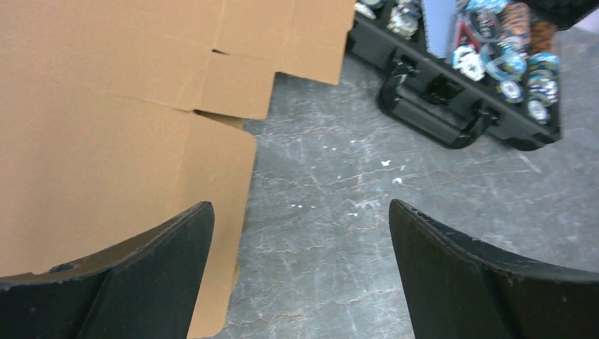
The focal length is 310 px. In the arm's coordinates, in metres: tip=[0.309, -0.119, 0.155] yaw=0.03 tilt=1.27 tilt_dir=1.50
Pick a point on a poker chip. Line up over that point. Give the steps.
Poker chip: pixel (537, 109)
Spot straight below the gripper: (255, 246)
Offset right in the image ~ 0.346 m
Offset up in the image ~ 0.175 m
Image right, in the arm's axes = (cos(yaw), sin(yaw)) = (cos(0.03), sin(0.03)) = (1.000, 0.030)
Image up, in the arm's axes = (-sin(yaw), cos(yaw)) = (-0.030, 1.000)
Move = offset right * image right + offset up * image up = 0.346 * (1.000, 0.030) + 0.175 * (-0.030, 1.000) = (0.341, 0.185) m
Goal = tip + move = (0.309, -0.119) + (0.341, 0.185) = (0.650, 0.066) m
Length of the move = sqrt(0.341**2 + 0.185**2) = 0.388 m
Already lined up (within 0.02 m)? 0.388 >= 0.02, so no
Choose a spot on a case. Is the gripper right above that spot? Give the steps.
Case: pixel (454, 107)
Spot straight below the gripper: (255, 246)
Offset right in the image ~ 0.232 m
Offset up in the image ~ 0.170 m
Image right, in the arm's axes = (cos(yaw), sin(yaw)) = (cos(0.03), sin(0.03)) = (1.000, 0.030)
Image up, in the arm's axes = (-sin(yaw), cos(yaw)) = (-0.030, 1.000)
Move = offset right * image right + offset up * image up = 0.232 * (1.000, 0.030) + 0.170 * (-0.030, 1.000) = (0.227, 0.177) m
Goal = tip + move = (0.309, -0.119) + (0.227, 0.177) = (0.536, 0.058) m
Length of the move = sqrt(0.227**2 + 0.177**2) = 0.288 m
Lined up (within 0.02 m)? 0.288 >= 0.02, so no
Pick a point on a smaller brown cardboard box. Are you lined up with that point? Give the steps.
Smaller brown cardboard box: pixel (117, 66)
Spot straight below the gripper: (255, 246)
Offset right in the image ~ -0.130 m
Offset up in the image ~ 0.139 m
Image right, in the arm's axes = (cos(yaw), sin(yaw)) = (cos(0.03), sin(0.03)) = (1.000, 0.030)
Image up, in the arm's axes = (-sin(yaw), cos(yaw)) = (-0.030, 1.000)
Move = offset right * image right + offset up * image up = -0.130 * (1.000, 0.030) + 0.139 * (-0.030, 1.000) = (-0.134, 0.135) m
Goal = tip + move = (0.309, -0.119) + (-0.134, 0.135) = (0.175, 0.016) m
Length of the move = sqrt((-0.134)**2 + 0.135**2) = 0.190 m
Lined up (within 0.02 m)? 0.190 >= 0.02, so no
